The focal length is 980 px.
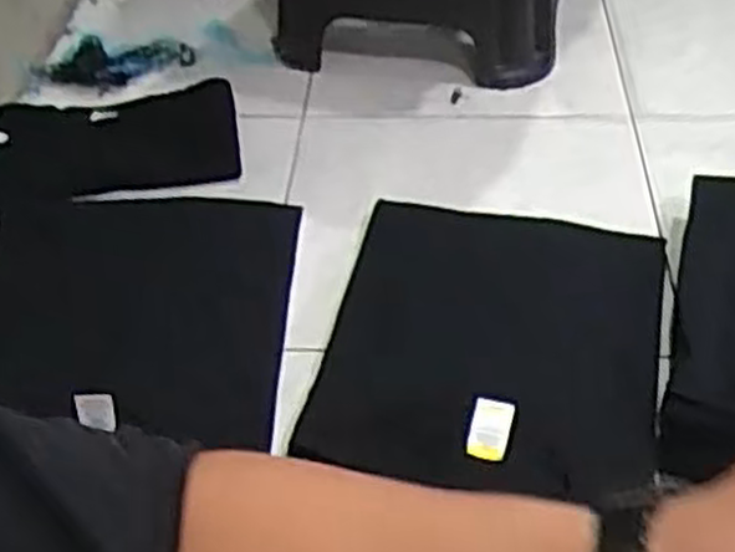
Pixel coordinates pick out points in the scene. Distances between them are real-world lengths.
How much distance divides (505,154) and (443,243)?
256 millimetres

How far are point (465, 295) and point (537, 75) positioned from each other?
50.4 cm

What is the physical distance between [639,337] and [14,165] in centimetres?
80.7

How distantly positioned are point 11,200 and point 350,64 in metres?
0.559

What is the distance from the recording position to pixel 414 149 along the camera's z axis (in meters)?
1.298

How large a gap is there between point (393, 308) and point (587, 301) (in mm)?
197

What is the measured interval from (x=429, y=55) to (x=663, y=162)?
0.425m

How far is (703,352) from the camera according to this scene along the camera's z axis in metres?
0.984

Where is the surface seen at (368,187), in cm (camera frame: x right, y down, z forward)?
(0.2, -11.5, 127.7)

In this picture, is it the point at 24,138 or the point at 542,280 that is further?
the point at 24,138

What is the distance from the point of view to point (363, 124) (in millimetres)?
1342

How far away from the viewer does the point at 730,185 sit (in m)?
1.009

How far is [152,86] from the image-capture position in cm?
145.1

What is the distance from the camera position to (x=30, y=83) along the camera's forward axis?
1460 millimetres

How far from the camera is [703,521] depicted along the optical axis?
29.2 cm

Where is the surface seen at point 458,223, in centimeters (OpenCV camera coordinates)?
(9.6, -5.6, 104.1)

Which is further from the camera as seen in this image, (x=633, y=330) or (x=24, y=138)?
(x=24, y=138)

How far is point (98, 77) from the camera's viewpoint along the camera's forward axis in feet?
4.897

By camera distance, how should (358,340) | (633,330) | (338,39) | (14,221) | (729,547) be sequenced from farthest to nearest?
(338,39) > (14,221) > (358,340) > (633,330) > (729,547)

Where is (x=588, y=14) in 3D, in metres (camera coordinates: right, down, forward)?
(0.343, -0.406, 1.536)

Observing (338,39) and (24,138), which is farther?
(338,39)

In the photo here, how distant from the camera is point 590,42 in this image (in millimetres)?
1481

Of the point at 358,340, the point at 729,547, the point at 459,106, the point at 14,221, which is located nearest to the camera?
the point at 729,547
